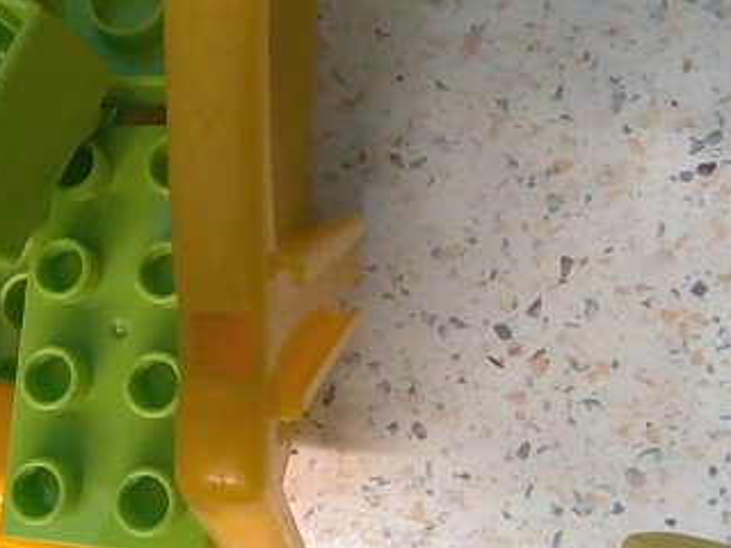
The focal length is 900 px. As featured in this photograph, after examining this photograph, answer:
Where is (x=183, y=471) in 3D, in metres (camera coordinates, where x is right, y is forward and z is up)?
(-0.020, 0.096, -0.021)

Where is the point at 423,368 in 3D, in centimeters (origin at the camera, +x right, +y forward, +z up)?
(1.0, 17.0, -1.7)

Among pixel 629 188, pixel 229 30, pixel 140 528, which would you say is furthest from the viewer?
pixel 629 188

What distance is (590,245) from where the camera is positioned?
0.161 meters

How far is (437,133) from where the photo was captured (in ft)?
0.533

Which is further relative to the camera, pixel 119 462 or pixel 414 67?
pixel 414 67

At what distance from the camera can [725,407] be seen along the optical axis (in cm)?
16.2

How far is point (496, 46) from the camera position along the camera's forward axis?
0.158 m

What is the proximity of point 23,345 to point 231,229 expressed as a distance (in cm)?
5.5

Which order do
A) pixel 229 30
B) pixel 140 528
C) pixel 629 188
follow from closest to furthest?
pixel 229 30 < pixel 140 528 < pixel 629 188

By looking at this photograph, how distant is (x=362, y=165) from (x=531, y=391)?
2.01 inches

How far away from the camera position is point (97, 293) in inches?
5.12

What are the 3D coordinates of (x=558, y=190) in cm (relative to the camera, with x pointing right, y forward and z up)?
(3.3, 16.1, 1.5)

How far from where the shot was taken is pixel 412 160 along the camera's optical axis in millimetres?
164

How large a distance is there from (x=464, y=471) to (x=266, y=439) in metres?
0.083

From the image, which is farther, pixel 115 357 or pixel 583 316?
pixel 583 316

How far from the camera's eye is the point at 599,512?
0.553 feet

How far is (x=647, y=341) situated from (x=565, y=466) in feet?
0.089

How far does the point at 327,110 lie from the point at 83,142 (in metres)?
0.051

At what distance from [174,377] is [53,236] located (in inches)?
1.16

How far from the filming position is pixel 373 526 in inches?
6.94

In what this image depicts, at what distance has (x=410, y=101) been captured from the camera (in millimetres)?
162

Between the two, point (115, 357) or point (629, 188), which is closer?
point (115, 357)
